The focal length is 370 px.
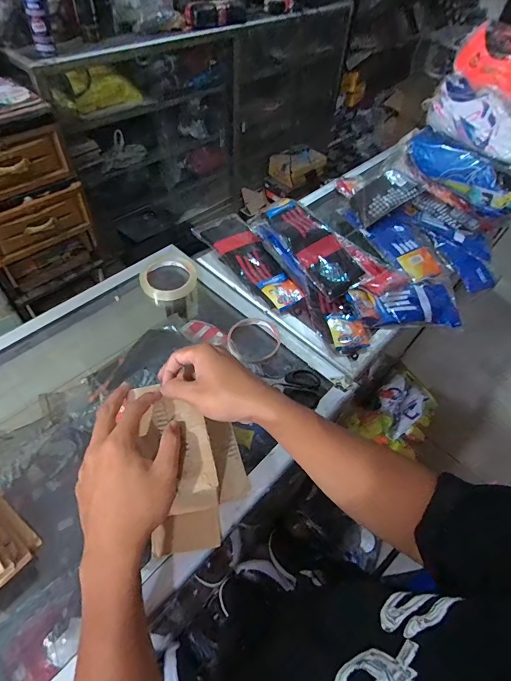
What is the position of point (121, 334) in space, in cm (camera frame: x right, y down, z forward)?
(-72.0, -3.1, 198.8)

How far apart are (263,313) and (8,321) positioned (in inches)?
55.25

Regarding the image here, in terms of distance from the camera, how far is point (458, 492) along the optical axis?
407 millimetres

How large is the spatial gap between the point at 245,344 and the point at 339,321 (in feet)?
0.546

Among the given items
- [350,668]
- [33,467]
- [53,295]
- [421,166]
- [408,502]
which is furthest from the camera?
[53,295]

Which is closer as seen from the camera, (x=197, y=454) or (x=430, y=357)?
(x=197, y=454)

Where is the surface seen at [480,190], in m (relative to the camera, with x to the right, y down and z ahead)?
(0.490, -0.327, 0.807)

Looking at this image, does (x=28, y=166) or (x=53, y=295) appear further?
(x=53, y=295)

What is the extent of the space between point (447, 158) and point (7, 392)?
2004 millimetres

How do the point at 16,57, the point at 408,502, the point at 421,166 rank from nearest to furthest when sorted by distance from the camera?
1. the point at 408,502
2. the point at 421,166
3. the point at 16,57

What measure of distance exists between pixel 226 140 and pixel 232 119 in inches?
4.44

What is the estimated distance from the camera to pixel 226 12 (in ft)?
5.444

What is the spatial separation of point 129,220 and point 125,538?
5.767ft

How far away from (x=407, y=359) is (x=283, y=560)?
1239mm

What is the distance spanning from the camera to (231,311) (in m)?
0.643

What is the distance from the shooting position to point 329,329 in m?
0.632

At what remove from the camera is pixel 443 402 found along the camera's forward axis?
1966mm

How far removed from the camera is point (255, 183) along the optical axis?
2.596 meters

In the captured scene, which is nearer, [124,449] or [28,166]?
[124,449]

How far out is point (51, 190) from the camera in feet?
4.617

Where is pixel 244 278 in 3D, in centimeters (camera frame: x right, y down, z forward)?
(-2.0, -11.5, 69.2)

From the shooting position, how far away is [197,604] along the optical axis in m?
1.004

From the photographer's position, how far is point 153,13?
1.534m
